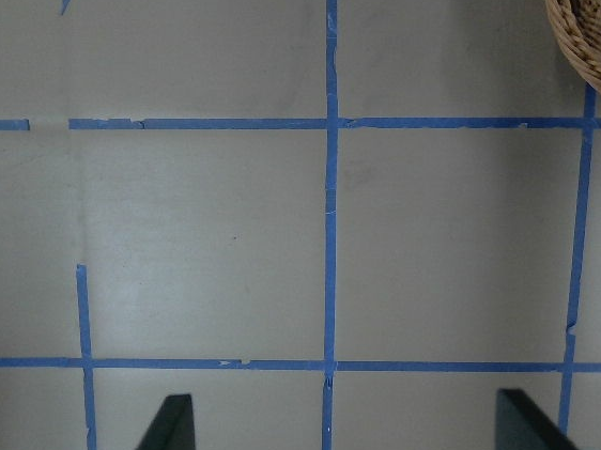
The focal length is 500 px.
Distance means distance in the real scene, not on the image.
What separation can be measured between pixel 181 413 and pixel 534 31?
453 mm

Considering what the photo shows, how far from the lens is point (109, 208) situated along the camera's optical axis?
48.2 centimetres

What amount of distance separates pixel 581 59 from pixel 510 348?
27.3 centimetres

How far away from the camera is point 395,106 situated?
0.458 metres

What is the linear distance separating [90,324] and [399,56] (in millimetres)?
396

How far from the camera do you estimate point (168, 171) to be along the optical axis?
1.556 ft

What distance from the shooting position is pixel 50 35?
0.460 m

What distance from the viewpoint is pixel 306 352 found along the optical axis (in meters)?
0.496

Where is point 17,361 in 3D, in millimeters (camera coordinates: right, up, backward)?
(-288, -140, -508)

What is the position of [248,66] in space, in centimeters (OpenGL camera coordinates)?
(-4.8, 14.6, -45.8)

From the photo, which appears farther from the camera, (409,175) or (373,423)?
(373,423)

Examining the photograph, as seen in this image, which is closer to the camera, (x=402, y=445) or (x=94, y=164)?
(x=94, y=164)

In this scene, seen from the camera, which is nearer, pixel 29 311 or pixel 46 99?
pixel 46 99

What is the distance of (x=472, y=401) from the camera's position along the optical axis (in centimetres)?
49.8

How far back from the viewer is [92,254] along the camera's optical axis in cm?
48.9

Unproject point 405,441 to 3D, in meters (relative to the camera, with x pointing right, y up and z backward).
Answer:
(0.108, -0.222, -0.507)

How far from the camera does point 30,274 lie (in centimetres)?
49.4

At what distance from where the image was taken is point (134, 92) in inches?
18.29

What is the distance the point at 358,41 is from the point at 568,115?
0.670ft

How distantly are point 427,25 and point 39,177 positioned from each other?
391 mm

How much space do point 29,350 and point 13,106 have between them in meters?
0.242
